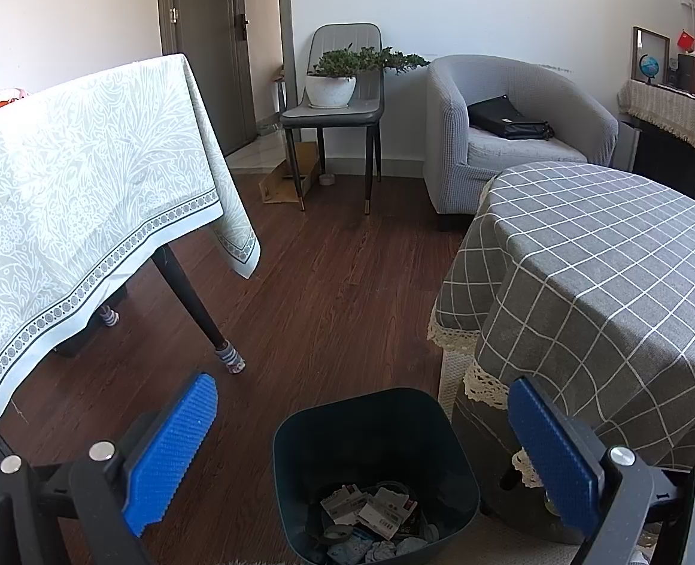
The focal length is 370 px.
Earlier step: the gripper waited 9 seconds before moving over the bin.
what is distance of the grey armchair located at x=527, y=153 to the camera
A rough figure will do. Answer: ~1.1 m
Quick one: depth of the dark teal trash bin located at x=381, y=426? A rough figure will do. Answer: ~0.5 m
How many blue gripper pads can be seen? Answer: Two
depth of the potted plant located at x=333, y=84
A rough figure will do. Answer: ~1.4 m
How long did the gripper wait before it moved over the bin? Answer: It waited 9 seconds before moving over the bin.
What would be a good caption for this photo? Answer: A gripper reaches over a bin in a living room with cloth-covered tables and a seat by the wall.
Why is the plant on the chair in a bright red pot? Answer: The pot isn't red; the plant on the chair is in a white pot.
